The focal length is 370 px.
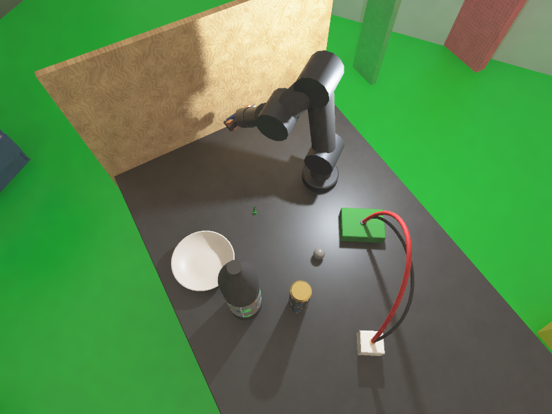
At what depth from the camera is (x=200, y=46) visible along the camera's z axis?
984 mm

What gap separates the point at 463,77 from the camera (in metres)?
2.549

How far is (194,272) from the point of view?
1.046 metres

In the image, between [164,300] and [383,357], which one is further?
[164,300]

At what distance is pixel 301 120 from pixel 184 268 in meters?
0.647

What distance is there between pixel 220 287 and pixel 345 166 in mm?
628

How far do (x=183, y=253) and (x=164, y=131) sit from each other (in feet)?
1.286

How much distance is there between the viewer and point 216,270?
1.048 m

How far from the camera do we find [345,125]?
4.249ft

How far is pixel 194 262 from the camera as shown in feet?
3.475

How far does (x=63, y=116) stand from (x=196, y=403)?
1.931m

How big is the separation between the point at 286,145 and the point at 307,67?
0.443 m

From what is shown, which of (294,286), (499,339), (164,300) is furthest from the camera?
(164,300)

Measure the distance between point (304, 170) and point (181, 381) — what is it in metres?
1.155

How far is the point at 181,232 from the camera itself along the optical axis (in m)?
1.108

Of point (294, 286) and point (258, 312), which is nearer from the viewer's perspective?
point (294, 286)

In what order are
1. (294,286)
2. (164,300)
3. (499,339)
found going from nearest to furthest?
(294,286)
(499,339)
(164,300)

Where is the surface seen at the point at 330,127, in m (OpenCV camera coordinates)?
(0.139, -0.204, 0.948)

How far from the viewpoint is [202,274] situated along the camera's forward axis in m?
1.043

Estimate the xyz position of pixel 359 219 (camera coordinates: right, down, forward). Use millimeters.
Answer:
(245, 37, 1084)

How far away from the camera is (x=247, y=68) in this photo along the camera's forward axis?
1.132 m

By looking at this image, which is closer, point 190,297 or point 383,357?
point 383,357

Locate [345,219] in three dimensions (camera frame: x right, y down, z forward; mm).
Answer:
(203, 37, 1084)
